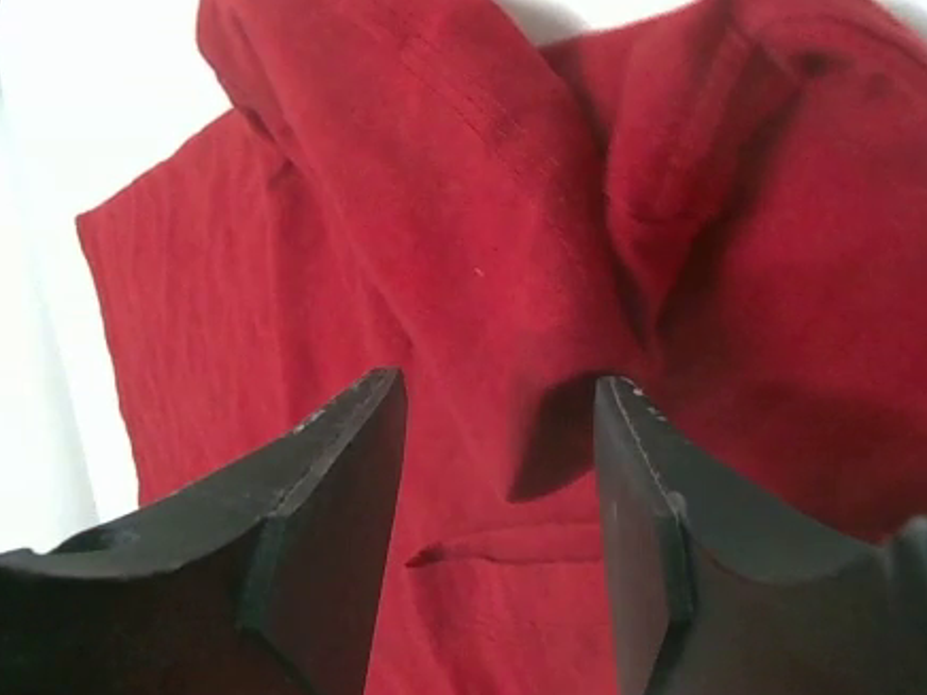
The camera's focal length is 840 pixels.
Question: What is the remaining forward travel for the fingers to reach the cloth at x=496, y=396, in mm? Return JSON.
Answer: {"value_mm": 12}

